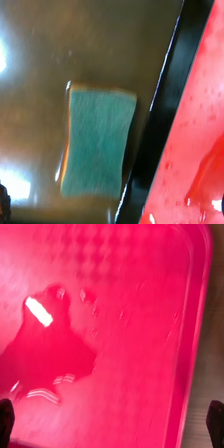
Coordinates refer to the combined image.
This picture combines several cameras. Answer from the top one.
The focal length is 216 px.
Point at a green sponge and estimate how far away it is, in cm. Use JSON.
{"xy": [95, 143], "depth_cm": 17.6}
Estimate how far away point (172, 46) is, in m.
0.191
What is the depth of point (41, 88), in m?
0.184
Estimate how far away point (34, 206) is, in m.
0.210
